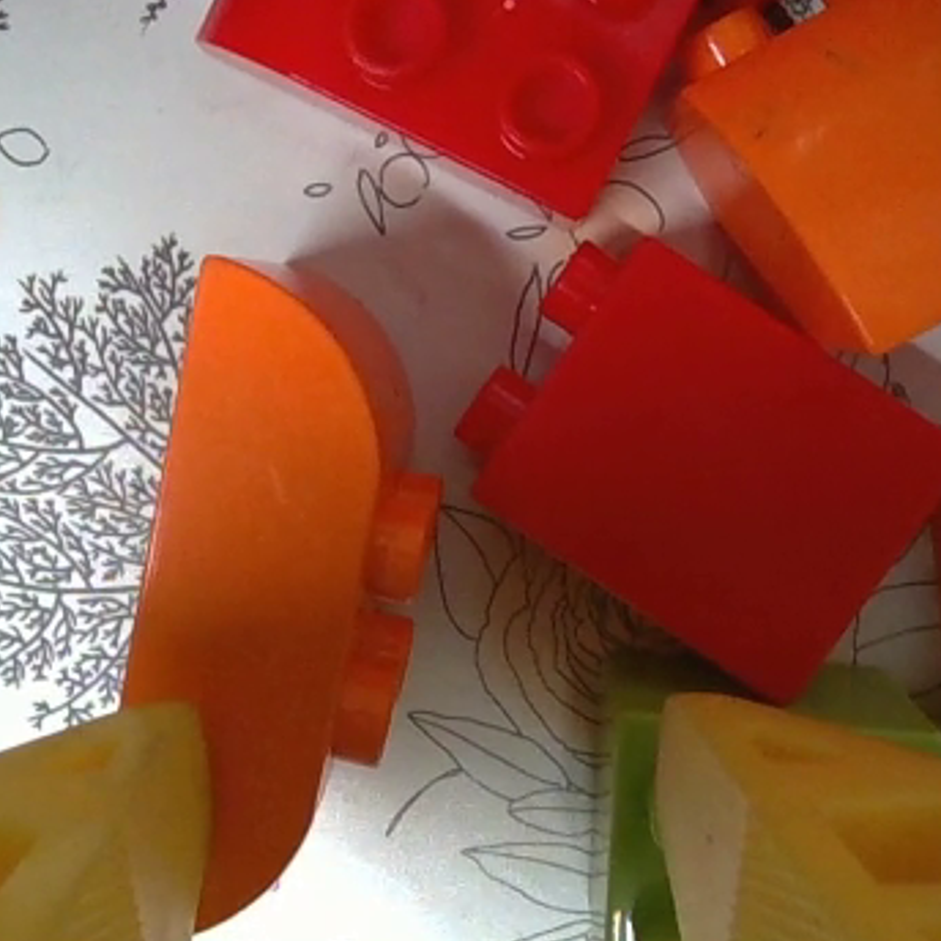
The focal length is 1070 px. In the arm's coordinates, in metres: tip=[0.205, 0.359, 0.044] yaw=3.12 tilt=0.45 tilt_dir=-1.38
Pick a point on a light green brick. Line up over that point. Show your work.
Light green brick: at (633, 863)
Spot straight below the gripper: (458, 648)
Error right in the image ≈ 0.018 m
Error up in the image ≈ -0.016 m
Image right, in the arm's axes = (cos(yaw), sin(yaw)) = (cos(3.12), sin(3.12)) = (-1.000, 0.022)
Image up, in the arm's axes = (-sin(yaw), cos(yaw)) = (-0.022, -1.000)
Move = error right × image right + error up × image up = 0.018 × (-1.000, 0.022) + (-0.016) × (-0.022, -1.000) = (-0.018, 0.016) m
Target = tip + move = (0.205, 0.359) + (-0.018, 0.016) = (0.187, 0.375) m
Length of the move = √((-0.018)² + 0.016²) = 0.024 m
Lined up before the move (within 0.02 m)? 0.024 ≥ 0.02, so no
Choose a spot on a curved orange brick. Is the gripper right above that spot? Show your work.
Curved orange brick: at (263, 562)
Spot straight below the gripper: (458, 648)
Error right in the image ≈ -0.014 m
Error up in the image ≈ 0.017 m
Image right, in the arm's axes = (cos(yaw), sin(yaw)) = (cos(3.12), sin(3.12)) = (-1.000, 0.022)
Image up, in the arm's axes = (-sin(yaw), cos(yaw)) = (-0.022, -1.000)
Move = error right × image right + error up × image up = -0.014 × (-1.000, 0.022) + 0.017 × (-0.022, -1.000) = (0.014, -0.017) m
Target = tip + move = (0.205, 0.359) + (0.014, -0.017) = (0.219, 0.342) m
Length of the move = √(0.014² + (-0.017)²) = 0.022 m
Lined up (within 0.02 m)? 0.022 ≥ 0.02, so no
